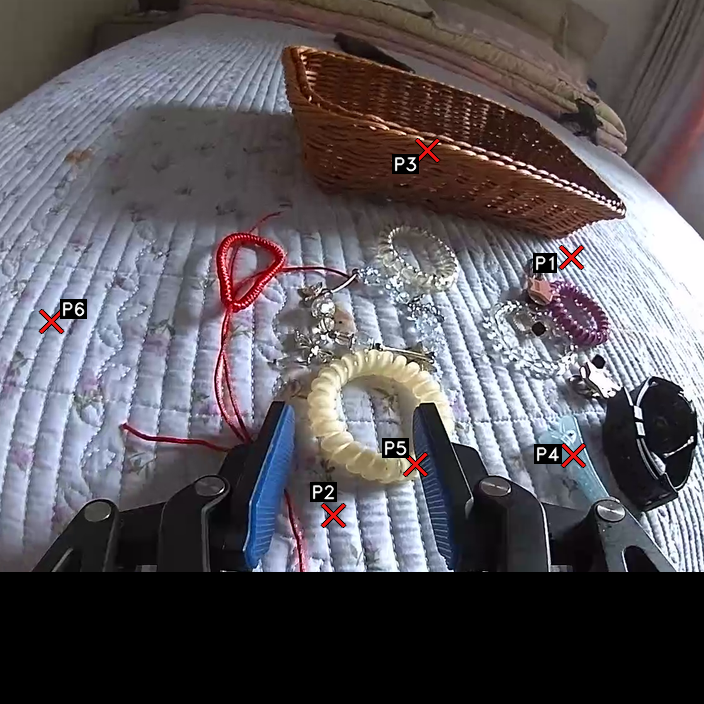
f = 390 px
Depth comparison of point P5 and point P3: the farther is point P3.
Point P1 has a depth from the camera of 0.31 m.
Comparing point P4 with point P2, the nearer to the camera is point P2.
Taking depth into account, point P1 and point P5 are 0.27 m apart.
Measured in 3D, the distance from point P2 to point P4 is 0.11 m.
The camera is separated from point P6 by 0.12 m.
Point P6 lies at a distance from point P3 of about 0.20 m.
